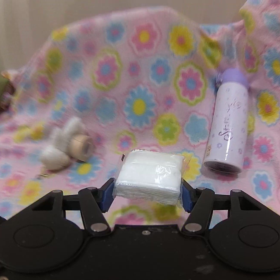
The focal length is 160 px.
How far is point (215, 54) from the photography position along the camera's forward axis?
10.38 inches

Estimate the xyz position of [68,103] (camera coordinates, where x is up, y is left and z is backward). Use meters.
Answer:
(0.079, 0.156, -0.322)

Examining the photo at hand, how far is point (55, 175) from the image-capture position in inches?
10.73

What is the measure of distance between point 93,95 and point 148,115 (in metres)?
0.120

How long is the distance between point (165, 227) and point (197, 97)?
272 mm

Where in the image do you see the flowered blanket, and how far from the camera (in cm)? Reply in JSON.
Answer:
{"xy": [138, 86], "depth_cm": 29.0}

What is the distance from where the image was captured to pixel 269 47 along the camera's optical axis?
0.178m

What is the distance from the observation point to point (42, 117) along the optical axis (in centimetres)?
35.1

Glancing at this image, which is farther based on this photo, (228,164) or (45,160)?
(45,160)

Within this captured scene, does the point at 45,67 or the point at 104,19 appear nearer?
the point at 104,19

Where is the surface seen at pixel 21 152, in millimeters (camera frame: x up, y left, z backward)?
(-28, 290, -315)

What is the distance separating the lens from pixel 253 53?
214 mm

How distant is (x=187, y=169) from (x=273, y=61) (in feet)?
0.838

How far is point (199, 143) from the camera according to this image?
0.278m

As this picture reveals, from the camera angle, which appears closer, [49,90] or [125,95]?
[125,95]

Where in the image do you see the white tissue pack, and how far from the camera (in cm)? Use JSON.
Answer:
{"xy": [149, 176], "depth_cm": 12.2}

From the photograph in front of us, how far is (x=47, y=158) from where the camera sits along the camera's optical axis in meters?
0.254

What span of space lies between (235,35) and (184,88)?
182 mm

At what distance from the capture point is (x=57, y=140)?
0.268m
